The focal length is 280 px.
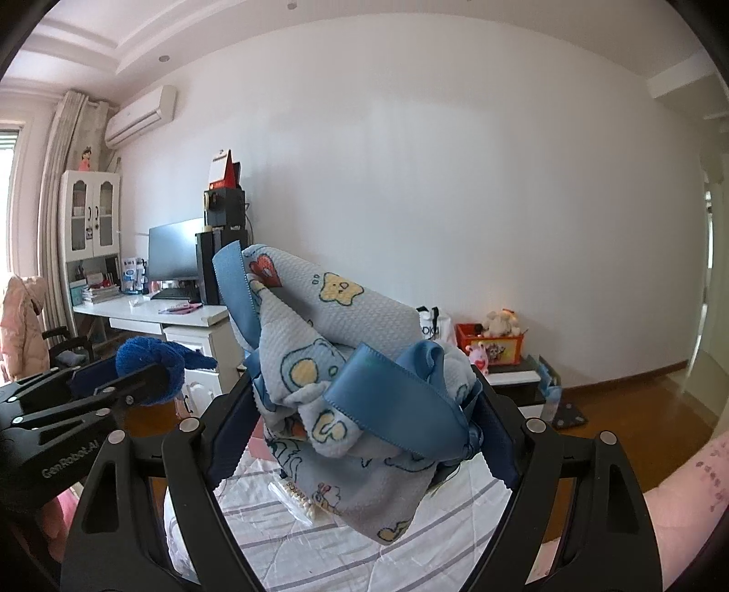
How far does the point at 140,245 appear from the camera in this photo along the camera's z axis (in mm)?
1673

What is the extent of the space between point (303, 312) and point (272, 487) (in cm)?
36.2

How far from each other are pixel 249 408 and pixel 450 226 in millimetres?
1460

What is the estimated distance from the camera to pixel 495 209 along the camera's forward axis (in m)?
1.346

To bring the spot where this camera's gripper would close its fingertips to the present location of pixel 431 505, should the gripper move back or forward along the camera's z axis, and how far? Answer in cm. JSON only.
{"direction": "forward", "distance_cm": 15.3}

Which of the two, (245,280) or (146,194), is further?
(146,194)

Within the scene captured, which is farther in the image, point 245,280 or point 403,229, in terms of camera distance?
point 403,229

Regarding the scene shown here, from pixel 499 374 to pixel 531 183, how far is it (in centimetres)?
105.5

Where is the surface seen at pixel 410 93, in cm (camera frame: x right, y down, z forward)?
(27.5, -113.2, 127.4)

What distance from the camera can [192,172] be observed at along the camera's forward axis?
1521 millimetres

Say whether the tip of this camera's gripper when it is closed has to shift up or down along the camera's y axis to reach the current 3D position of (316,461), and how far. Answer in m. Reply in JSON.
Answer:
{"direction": "down", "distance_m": 0.023}

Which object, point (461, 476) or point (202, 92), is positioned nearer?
point (461, 476)

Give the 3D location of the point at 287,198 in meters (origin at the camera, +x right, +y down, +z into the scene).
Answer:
(-0.416, -0.538, 1.477)

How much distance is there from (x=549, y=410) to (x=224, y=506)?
5.000 feet

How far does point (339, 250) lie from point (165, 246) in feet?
3.850

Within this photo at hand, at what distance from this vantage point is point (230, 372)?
1242 millimetres

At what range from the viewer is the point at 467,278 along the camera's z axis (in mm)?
1440

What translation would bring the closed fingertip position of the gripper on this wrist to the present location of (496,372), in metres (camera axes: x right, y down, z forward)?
(0.660, 0.348, 1.101)

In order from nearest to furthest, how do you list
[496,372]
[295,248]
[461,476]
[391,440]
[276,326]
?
[391,440] < [276,326] < [461,476] < [496,372] < [295,248]

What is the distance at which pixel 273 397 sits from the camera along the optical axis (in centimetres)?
7.7

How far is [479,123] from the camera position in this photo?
1.258m

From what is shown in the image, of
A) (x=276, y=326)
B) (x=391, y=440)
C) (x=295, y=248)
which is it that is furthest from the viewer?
(x=295, y=248)

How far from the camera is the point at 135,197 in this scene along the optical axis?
1.614 m

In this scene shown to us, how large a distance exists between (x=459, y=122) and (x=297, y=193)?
0.993 meters

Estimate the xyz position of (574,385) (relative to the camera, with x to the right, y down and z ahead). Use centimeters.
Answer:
(148.9, 64.0, 146.9)

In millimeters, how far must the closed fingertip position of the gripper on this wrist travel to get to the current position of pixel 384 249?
1369

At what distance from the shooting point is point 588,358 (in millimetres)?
1420
